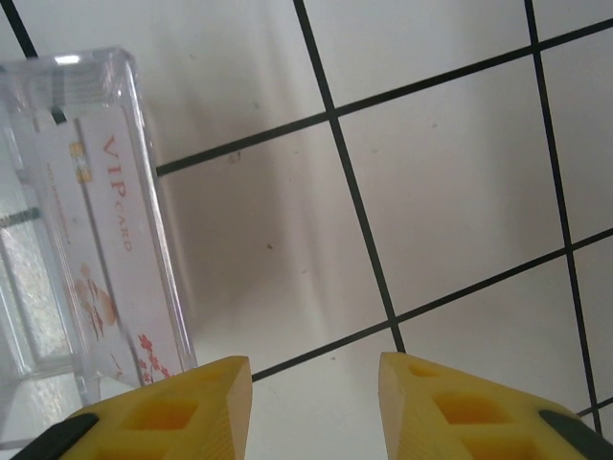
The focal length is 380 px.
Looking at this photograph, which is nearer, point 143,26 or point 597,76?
point 143,26

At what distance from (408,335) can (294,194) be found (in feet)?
0.292

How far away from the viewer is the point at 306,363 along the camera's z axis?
0.176 metres

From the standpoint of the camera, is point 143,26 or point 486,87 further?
point 486,87

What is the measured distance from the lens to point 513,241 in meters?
0.185

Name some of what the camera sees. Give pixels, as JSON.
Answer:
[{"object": "clear box", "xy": [57, 115]}]

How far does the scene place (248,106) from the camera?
5.96 inches

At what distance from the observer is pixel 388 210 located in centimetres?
17.0

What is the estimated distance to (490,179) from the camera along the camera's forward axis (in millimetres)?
177

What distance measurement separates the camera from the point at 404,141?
16.6cm

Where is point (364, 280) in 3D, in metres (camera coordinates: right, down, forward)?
(0.027, 0.021, 0.174)

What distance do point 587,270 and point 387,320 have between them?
113mm

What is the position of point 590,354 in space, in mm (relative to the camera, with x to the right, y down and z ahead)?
(157, 66, 207)

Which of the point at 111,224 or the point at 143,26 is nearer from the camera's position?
the point at 111,224

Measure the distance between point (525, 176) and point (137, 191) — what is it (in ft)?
0.562

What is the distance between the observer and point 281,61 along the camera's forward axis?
5.93 inches

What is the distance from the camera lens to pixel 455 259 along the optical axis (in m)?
0.181

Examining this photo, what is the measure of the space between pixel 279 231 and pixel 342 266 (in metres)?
0.033
